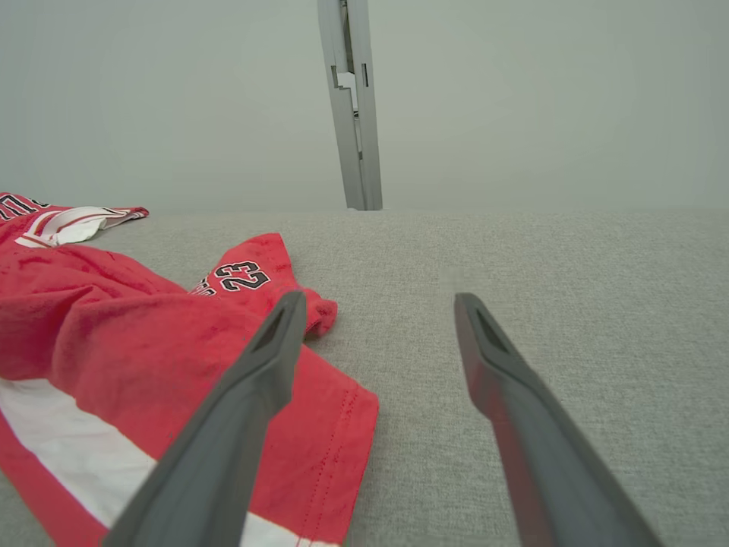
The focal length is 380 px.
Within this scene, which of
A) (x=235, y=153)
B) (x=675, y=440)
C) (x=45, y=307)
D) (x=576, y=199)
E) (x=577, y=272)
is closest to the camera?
(x=675, y=440)

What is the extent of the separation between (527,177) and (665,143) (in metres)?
0.223

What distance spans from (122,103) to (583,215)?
2.718ft

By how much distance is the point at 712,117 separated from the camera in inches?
22.65

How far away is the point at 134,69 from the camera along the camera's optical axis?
684 mm

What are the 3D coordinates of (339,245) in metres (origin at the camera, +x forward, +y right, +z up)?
(0.368, -0.025, 0.027)

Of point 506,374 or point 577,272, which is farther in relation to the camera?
point 577,272

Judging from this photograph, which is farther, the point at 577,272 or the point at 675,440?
the point at 577,272

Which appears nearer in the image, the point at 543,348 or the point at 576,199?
the point at 543,348

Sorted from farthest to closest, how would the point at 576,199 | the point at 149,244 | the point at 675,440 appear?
1. the point at 576,199
2. the point at 149,244
3. the point at 675,440

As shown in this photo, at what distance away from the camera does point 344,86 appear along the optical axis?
64.9cm

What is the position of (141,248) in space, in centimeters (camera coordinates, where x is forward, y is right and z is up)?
(40.9, -24.5, 2.8)

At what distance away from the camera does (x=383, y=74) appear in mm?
628

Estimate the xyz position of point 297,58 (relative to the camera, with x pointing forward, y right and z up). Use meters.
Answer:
(0.633, -0.114, 0.367)

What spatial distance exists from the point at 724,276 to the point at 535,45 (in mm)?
459

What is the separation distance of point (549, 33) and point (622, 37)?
0.107 m

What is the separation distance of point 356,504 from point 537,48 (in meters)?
0.663

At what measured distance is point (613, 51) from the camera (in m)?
0.553

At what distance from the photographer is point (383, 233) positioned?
38.5 cm

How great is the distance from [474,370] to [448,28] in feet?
2.114

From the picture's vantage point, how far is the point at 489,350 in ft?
0.270

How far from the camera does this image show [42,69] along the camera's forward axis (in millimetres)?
708

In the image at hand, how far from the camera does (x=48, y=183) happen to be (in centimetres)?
85.8
